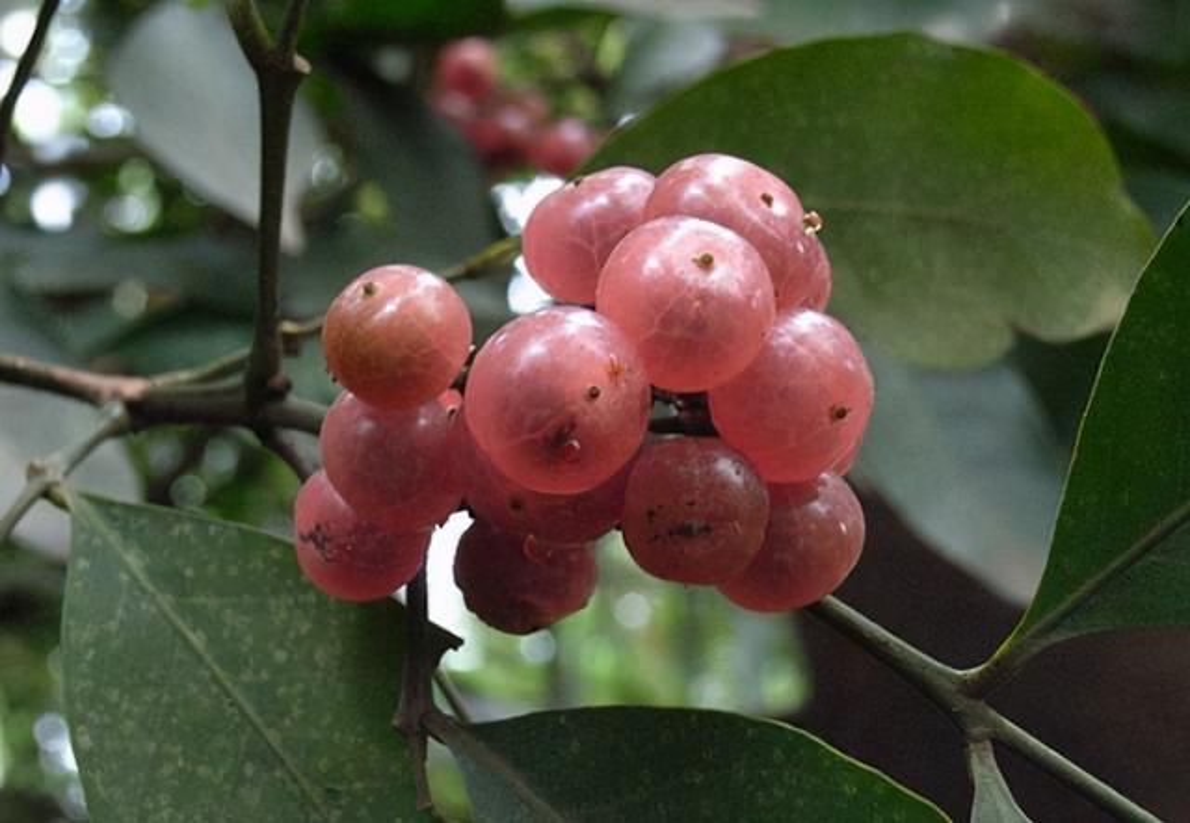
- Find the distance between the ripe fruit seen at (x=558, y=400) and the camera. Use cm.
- 12.3 cm, roughly.
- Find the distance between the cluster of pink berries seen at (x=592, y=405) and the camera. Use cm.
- 12.3 cm, roughly.
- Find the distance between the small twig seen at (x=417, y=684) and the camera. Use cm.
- 13.5 cm, roughly.
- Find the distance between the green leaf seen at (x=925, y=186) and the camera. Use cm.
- 17.8 cm, roughly.
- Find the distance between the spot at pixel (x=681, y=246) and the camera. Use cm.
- 12.8 cm, roughly.
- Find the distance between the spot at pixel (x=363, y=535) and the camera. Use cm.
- 13.4 cm, roughly.
